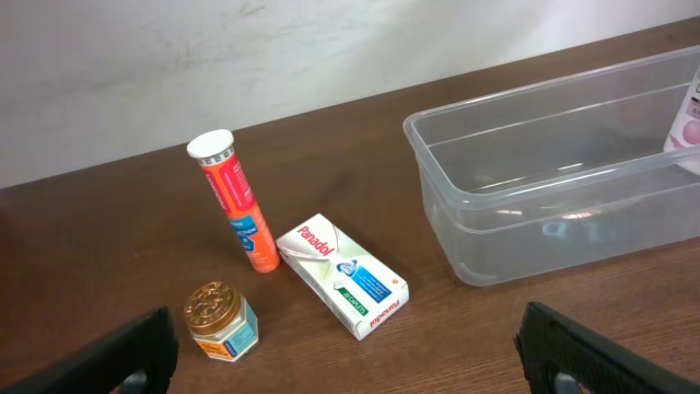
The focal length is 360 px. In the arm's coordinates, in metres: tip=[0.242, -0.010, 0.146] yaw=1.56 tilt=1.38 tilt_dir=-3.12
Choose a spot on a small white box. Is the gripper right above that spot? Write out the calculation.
Small white box: pixel (361, 289)
Going straight down, the gripper lands: below the picture
Error right in the picture ≈ -0.015 m
Error up in the picture ≈ 0.116 m
Picture right, in the arm's axes = (cos(yaw), sin(yaw)) = (cos(1.56), sin(1.56)) = (0.011, 1.000)
Picture up, in the arm's axes = (-sin(yaw), cos(yaw)) = (-1.000, 0.011)
Move = error right × picture right + error up × picture up = -0.015 × (0.011, 1.000) + 0.116 × (-1.000, 0.011) = (-0.116, -0.014) m
Goal = tip + move = (0.242, -0.010) + (-0.116, -0.014) = (0.126, -0.024) m
Length of the move = √((-0.116)² + (-0.014)²) = 0.117 m
Lined up (within 0.02 m)? 0.117 ≥ 0.02, so no
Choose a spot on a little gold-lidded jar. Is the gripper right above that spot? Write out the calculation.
Little gold-lidded jar: pixel (220, 316)
Going straight down, the gripper lands: below the picture
Error right in the picture ≈ -0.111 m
Error up in the picture ≈ 0.089 m
Picture right, in the arm's axes = (cos(yaw), sin(yaw)) = (cos(1.56), sin(1.56)) = (0.011, 1.000)
Picture up, in the arm's axes = (-sin(yaw), cos(yaw)) = (-1.000, 0.011)
Move = error right × picture right + error up × picture up = -0.111 × (0.011, 1.000) + 0.089 × (-1.000, 0.011) = (-0.090, -0.110) m
Goal = tip + move = (0.242, -0.010) + (-0.090, -0.110) = (0.152, -0.120) m
Length of the move = √((-0.090)² + (-0.110)²) = 0.142 m
Lined up (within 0.02 m)? 0.142 ≥ 0.02, so no
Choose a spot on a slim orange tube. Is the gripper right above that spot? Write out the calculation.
Slim orange tube: pixel (210, 148)
Going straight down, the gripper lands: below the picture
Error right in the picture ≈ -0.107 m
Error up in the picture ≈ 0.169 m
Picture right, in the arm's axes = (cos(yaw), sin(yaw)) = (cos(1.56), sin(1.56)) = (0.011, 1.000)
Picture up, in the arm's axes = (-sin(yaw), cos(yaw)) = (-1.000, 0.011)
Move = error right × picture right + error up × picture up = -0.107 × (0.011, 1.000) + 0.169 × (-1.000, 0.011) = (-0.170, -0.105) m
Goal = tip + move = (0.242, -0.010) + (-0.170, -0.105) = (0.072, -0.115) m
Length of the move = √((-0.170)² + (-0.105)²) = 0.200 m
Lined up (within 0.02 m)? 0.200 ≥ 0.02, so no
